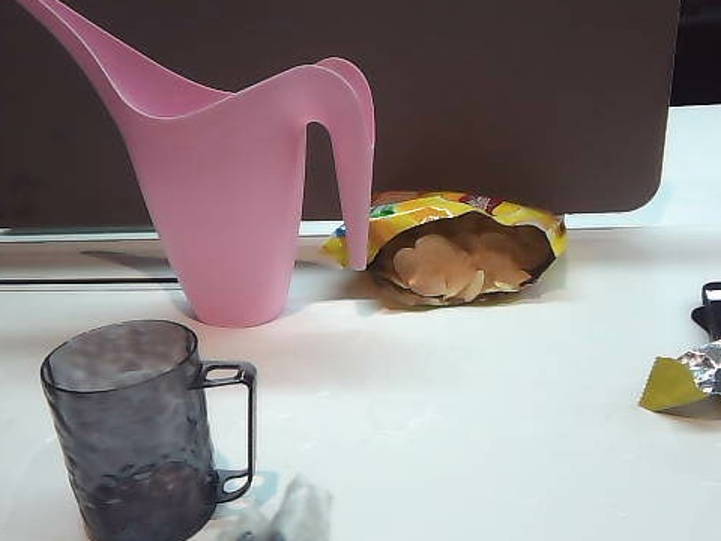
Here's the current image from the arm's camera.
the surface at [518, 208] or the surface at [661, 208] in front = the surface at [518, 208]
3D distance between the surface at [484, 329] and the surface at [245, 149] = 23.7 cm
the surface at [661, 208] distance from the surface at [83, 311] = 64.9 cm
